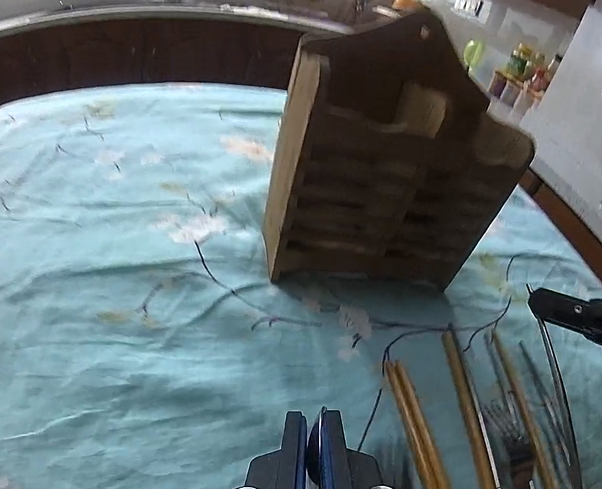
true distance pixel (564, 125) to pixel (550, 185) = 0.507 metres.
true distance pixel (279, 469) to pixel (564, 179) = 0.763 metres.
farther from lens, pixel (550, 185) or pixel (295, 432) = Pixel (550, 185).
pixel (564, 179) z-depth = 0.621 metres.
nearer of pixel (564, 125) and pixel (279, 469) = Pixel (279, 469).
